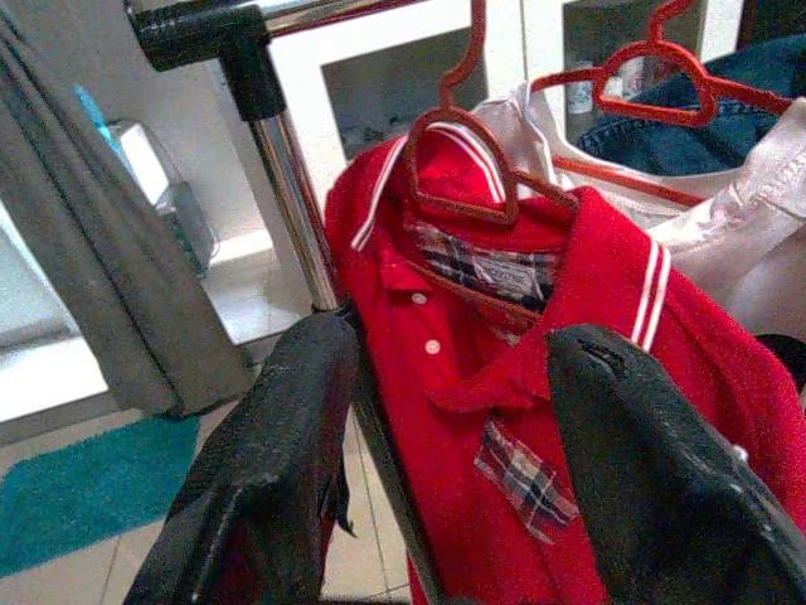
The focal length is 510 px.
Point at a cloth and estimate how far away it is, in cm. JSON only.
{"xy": [124, 280], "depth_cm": 105.9}
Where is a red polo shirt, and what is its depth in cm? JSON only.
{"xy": [451, 377], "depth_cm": 37.8}
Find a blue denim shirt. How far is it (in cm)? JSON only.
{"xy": [656, 148], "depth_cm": 36.3}
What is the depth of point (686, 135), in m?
0.35
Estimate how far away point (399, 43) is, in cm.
73.2
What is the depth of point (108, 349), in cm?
111.8
